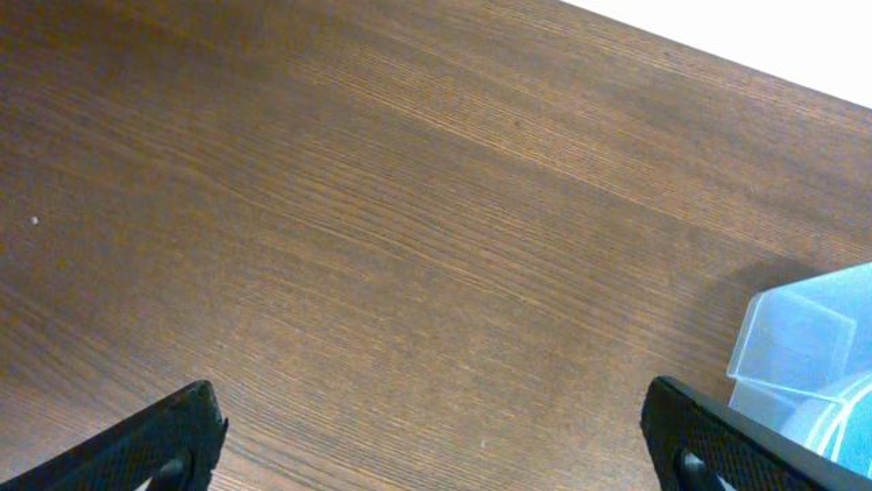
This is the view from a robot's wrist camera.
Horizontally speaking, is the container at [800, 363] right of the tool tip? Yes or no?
Yes

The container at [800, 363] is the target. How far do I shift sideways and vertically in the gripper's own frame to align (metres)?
right: 0.253, down: 0.136

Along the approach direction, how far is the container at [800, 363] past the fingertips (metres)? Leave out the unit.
0.169

